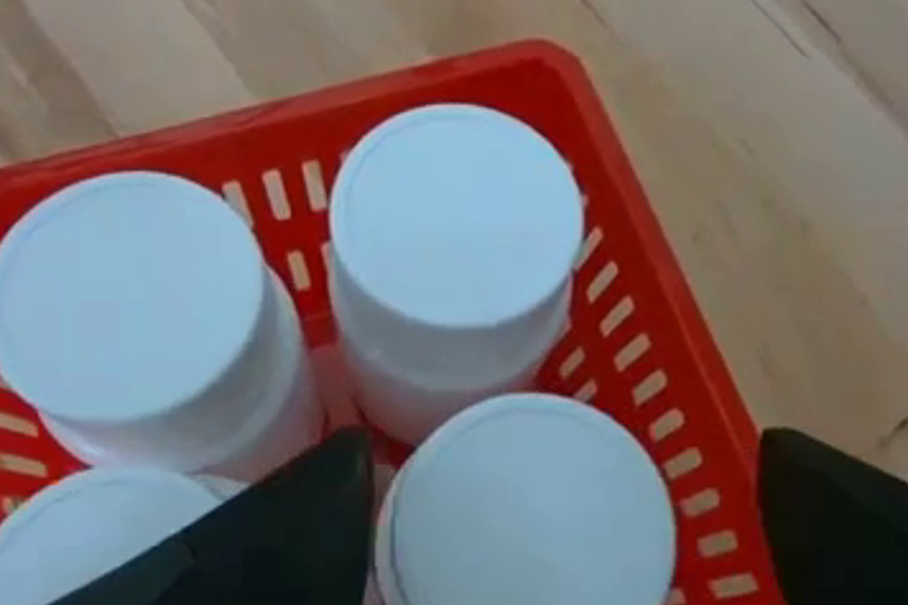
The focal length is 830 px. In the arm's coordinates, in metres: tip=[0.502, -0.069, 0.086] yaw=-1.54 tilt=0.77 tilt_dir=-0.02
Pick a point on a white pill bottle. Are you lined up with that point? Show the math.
White pill bottle: pixel (526, 542)
Going straight down, the gripper lands at: (570, 463)
Offset right in the picture ≈ -0.006 m
Offset up in the picture ≈ -0.011 m
Picture right, in the arm's axes = (cos(yaw), sin(yaw)) = (cos(-1.54), sin(-1.54)) = (0.031, -1.000)
Picture up, in the arm's axes = (-sin(yaw), cos(yaw)) = (1.000, 0.031)
Move = offset right × picture right + offset up × picture up = -0.006 × (0.031, -1.000) + (-0.011) × (1.000, 0.031) = (-0.011, 0.006) m
Goal = tip + move = (0.502, -0.069) + (-0.011, 0.006) = (0.491, -0.063) m
Distance to move = √((-0.011)² + 0.006²) = 0.013 m
Lined up (within 0.02 m)? 0.013 < 0.02, so yes
